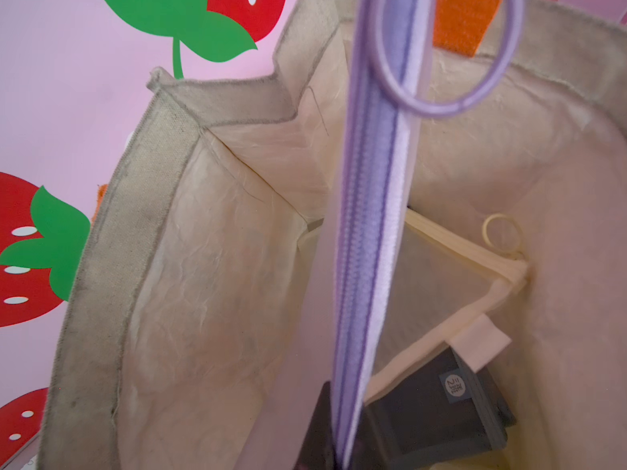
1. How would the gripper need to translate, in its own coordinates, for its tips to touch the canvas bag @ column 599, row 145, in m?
right 0.105, up 0.070 and forward 0.052
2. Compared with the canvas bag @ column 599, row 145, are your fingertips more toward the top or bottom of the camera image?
bottom
